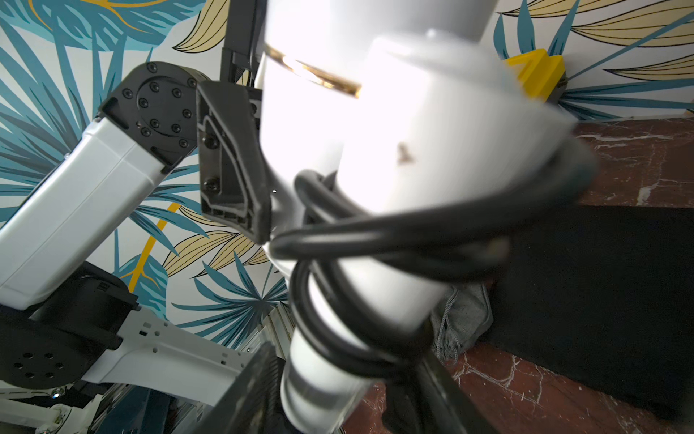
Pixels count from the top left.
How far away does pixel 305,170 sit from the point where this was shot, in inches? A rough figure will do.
About 3 inches.

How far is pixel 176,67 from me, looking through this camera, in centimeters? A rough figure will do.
Its depth is about 17 centimeters.

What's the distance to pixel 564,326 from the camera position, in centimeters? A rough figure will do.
Roughly 31 centimeters.

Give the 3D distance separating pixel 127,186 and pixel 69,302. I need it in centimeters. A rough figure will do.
My estimate is 15 centimeters.

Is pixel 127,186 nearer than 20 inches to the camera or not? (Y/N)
Y.

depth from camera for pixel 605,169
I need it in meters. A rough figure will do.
Its depth is about 0.41 meters.

